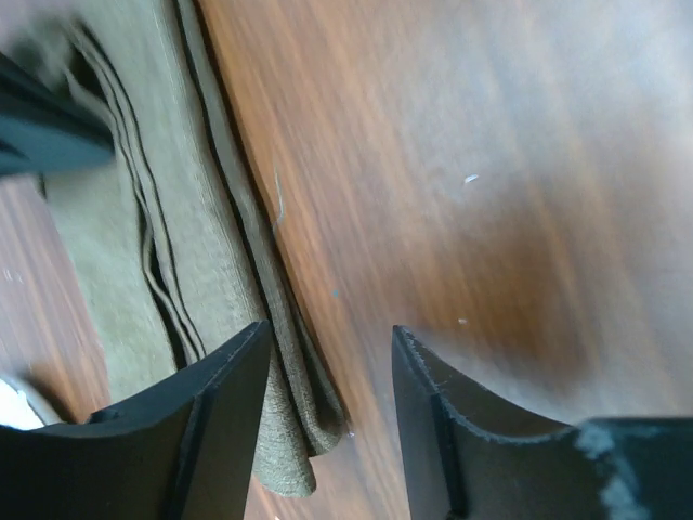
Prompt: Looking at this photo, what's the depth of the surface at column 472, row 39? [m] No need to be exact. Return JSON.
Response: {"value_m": 0.13}

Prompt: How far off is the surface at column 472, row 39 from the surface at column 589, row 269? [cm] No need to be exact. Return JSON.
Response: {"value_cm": 8}

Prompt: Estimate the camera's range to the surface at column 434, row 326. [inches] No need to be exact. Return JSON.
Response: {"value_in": 6}

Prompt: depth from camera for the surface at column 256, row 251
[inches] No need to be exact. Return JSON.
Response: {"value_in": 7}

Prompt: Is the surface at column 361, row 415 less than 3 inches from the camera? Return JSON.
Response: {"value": false}

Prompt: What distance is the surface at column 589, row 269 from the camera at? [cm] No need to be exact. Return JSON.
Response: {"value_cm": 12}

